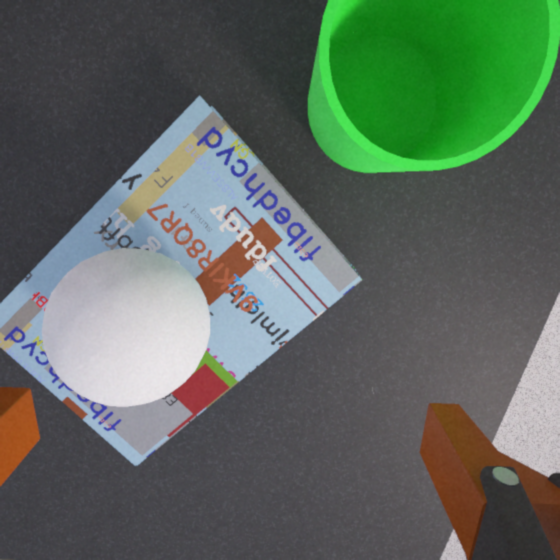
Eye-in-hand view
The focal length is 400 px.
Find the distance between the point at (287, 470) and the book at (224, 248). Roughly is fine. Answer: Approximately 0.17 m.
Give me the range from the camera to the mug at (427, 79). Roughly is fine. Answer: Approximately 0.21 m.
The ball at (126, 327) — depth? Roughly is fine. Answer: Approximately 0.15 m.
